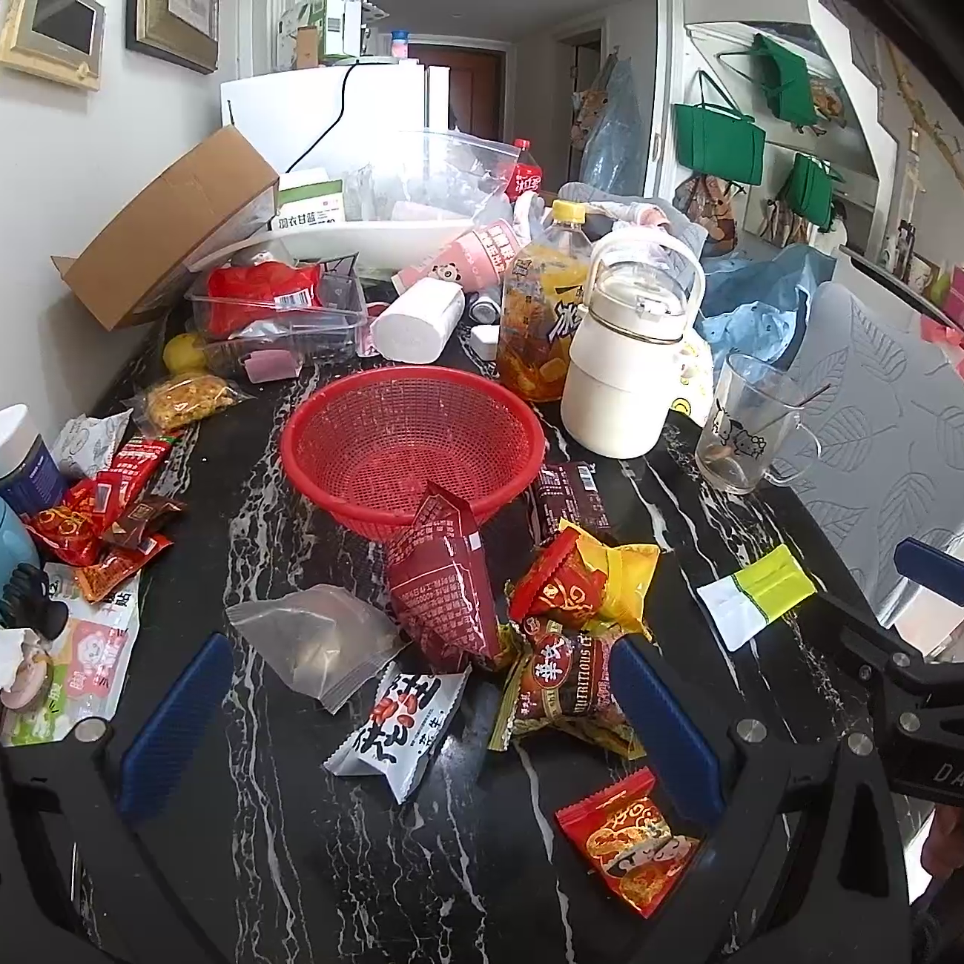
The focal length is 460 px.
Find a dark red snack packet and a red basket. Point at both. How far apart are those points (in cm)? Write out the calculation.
Dark red snack packet: at (437, 574), depth ≈ 20.2 cm
Red basket: at (366, 443), depth ≈ 37.7 cm
Difference in the image plane ≈ 9.5 cm
Depth difference = 37.7 - 20.2 = 17.5 cm
Straight-line distance = sqrt(difference in the image plane^2 + depth difference^2) = sqrt(9.5^2 + 17.5^2) = 19.9 cm
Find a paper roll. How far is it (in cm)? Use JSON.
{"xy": [411, 333], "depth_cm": 46.6}
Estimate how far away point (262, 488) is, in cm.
34.9
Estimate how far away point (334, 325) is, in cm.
46.8
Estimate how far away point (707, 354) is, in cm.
45.8
